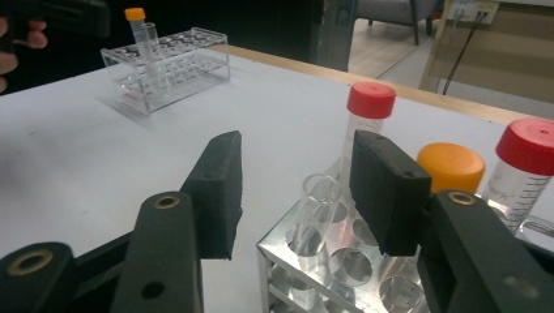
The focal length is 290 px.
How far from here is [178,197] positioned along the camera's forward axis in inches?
2.82

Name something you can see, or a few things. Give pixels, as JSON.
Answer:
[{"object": "uncapped clear tube", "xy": [314, 198]}, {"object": "clear rack", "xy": [165, 61]}]

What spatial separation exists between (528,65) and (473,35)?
0.807ft

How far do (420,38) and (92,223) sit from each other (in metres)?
3.811

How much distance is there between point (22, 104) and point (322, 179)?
485 millimetres

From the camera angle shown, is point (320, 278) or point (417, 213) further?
point (320, 278)

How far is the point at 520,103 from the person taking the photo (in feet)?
5.561

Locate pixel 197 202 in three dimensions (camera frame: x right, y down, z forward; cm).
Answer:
(-2.1, 1.2, 7.5)

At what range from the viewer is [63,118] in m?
0.375

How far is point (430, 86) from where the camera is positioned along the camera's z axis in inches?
57.09

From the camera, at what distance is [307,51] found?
1.576 metres

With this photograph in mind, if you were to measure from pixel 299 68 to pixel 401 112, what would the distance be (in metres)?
0.252

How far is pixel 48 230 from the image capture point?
228mm

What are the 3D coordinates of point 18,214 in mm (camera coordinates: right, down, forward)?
(-221, 50, 241)

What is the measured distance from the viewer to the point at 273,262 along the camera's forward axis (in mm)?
142

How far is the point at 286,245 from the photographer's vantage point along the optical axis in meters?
0.133

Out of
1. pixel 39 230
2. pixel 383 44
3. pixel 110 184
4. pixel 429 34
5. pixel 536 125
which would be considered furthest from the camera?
pixel 429 34

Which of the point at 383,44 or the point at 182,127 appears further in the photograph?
the point at 383,44
